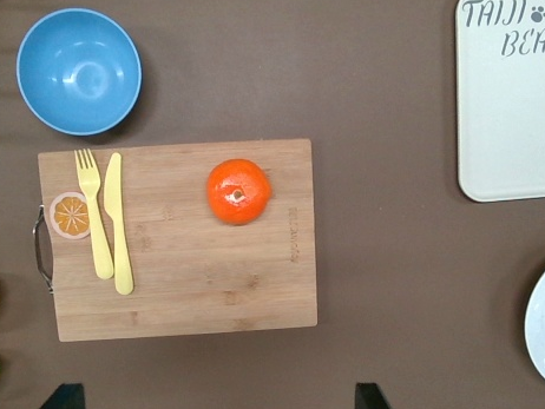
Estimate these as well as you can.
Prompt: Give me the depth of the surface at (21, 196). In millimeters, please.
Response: roughly 544mm

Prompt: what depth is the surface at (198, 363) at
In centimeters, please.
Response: roughly 58.4cm

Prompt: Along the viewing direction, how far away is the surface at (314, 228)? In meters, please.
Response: roughly 0.577m

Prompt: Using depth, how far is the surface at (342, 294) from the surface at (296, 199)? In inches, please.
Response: roughly 5.5in

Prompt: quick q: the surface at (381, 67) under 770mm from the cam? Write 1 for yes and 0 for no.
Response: 1

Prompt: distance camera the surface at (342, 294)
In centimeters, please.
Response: roughly 59.3cm

